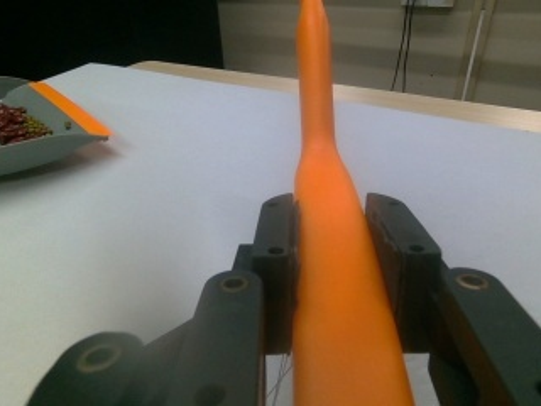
Please identify which of the orange handle at (332, 279) and pixel (185, 307) is nearest the camera.
Answer: The orange handle at (332, 279).
Please identify which of pixel (278, 185) and pixel (467, 281) is nearest the camera.
Answer: Pixel (467, 281).
Please identify which of pixel (381, 374) and pixel (112, 291) is nearest the camera.
Answer: Pixel (381, 374).
Please identify which of pixel (364, 180) and pixel (273, 222) is nearest the camera.
Answer: Pixel (273, 222).
